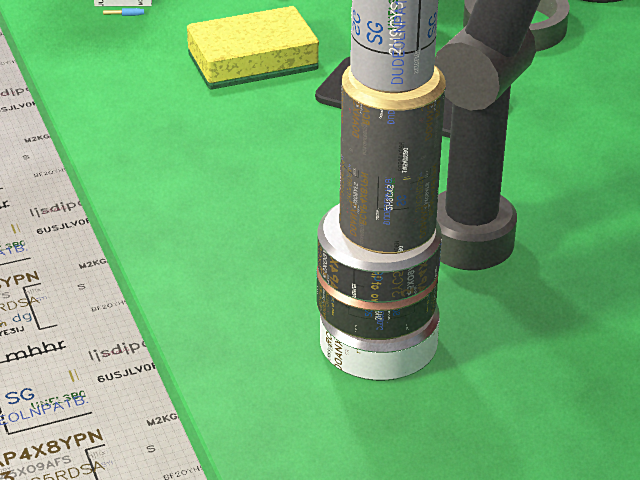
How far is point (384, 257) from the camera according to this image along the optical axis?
3.479 ft

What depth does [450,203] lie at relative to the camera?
47.44 inches

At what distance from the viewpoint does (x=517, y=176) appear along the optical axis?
51.78 inches

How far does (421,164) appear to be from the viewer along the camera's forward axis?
102.0cm

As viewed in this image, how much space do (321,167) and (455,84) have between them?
0.734ft

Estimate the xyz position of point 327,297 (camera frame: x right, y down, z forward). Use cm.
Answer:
(0.5, 4.0, 109.5)

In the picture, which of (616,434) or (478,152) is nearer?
(616,434)

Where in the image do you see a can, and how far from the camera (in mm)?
(390, 164), 1013 mm

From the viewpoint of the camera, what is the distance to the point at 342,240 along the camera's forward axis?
1074 mm

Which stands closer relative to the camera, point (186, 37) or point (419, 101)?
point (419, 101)

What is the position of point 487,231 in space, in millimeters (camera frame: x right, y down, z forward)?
(126, -6, 1199)

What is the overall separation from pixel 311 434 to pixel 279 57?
45.3 cm

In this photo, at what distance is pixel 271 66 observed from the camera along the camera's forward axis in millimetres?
1423

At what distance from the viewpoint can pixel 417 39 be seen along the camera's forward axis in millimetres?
970

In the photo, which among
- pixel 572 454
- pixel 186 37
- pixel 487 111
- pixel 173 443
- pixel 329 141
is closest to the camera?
pixel 572 454

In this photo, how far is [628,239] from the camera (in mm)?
1249

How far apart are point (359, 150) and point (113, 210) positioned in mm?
322
